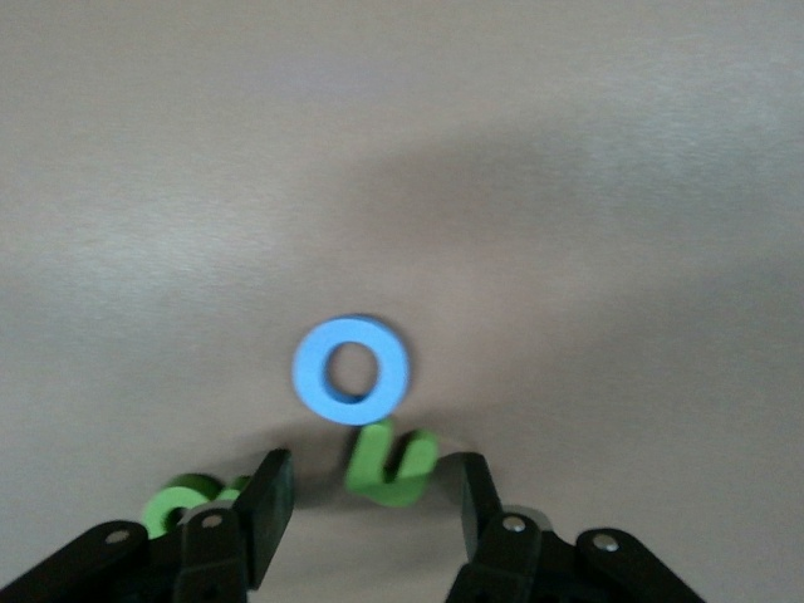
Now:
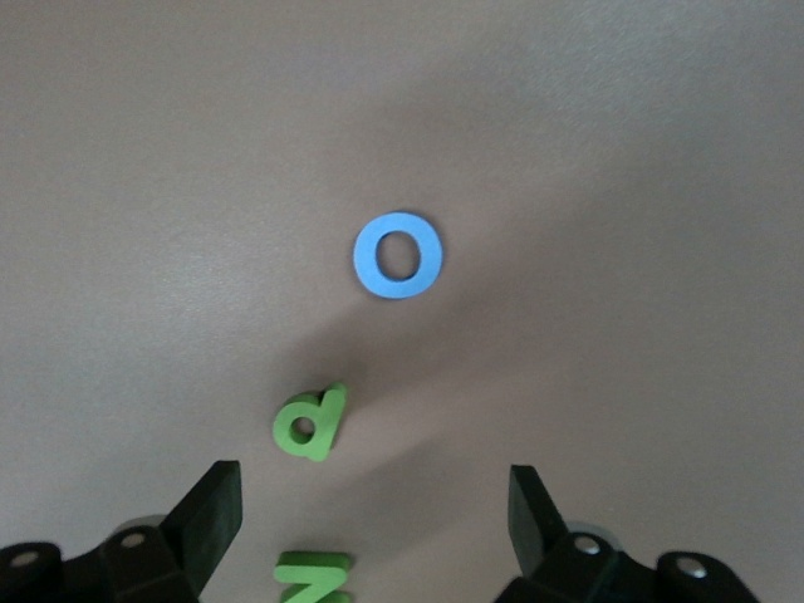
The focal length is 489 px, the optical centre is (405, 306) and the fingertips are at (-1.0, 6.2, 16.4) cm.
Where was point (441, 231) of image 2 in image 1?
[413, 349]
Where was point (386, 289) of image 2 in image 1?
[331, 410]
